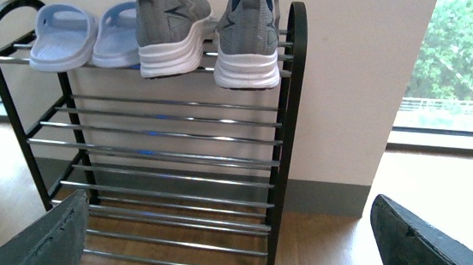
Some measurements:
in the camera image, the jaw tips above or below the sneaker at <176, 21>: Below.
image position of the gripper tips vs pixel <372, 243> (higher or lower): Higher.
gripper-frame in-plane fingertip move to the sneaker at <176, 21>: 4.5 centimetres left / 4.2 centimetres down.
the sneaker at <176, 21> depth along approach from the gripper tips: 40.7 centimetres.
